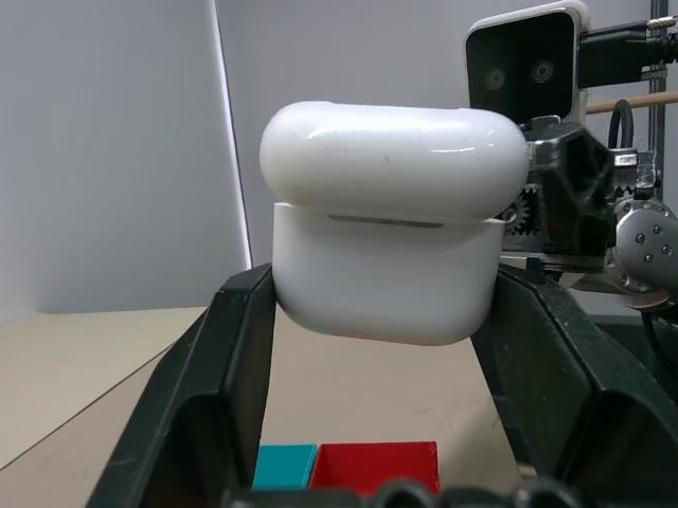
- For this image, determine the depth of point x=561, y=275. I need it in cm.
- 17 cm
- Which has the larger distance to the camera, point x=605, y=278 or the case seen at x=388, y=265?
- point x=605, y=278
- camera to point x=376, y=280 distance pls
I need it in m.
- 0.09 m
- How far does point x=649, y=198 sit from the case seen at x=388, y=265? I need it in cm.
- 22 cm
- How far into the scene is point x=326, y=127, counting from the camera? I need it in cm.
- 7 cm
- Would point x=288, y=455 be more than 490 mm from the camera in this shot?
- nope
